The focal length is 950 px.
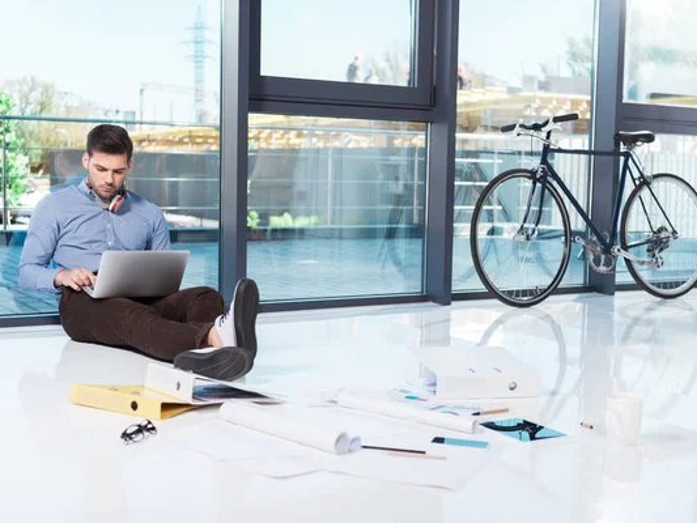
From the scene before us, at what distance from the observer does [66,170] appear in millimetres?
3694

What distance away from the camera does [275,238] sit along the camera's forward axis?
13.4 ft

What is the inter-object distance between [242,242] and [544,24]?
1.92 metres

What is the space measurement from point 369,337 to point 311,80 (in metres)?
1.22

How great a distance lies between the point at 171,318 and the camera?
314 cm

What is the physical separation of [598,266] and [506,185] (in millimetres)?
706

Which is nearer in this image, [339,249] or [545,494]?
[545,494]

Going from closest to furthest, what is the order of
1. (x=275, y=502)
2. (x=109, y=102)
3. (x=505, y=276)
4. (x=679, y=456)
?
(x=275, y=502)
(x=679, y=456)
(x=109, y=102)
(x=505, y=276)

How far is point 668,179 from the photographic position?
181 inches

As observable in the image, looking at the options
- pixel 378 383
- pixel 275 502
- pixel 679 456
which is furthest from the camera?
pixel 378 383

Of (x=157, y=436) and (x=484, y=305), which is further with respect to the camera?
(x=484, y=305)

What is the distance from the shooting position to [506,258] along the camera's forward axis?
4.42m

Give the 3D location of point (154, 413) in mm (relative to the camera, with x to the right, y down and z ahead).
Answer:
(-443, 348, 2187)

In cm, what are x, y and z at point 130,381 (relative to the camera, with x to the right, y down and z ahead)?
(-61, 33, 266)

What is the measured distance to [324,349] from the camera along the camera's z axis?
10.5 feet

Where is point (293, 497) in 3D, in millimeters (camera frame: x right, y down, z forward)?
(-96, 414, 1677)

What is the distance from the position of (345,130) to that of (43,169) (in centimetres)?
129

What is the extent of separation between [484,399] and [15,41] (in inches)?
87.7

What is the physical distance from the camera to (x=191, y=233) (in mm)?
3948

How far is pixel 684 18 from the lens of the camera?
5034 millimetres

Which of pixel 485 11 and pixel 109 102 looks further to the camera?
pixel 485 11

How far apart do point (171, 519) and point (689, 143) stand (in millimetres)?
4267

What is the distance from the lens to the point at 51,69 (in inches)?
141
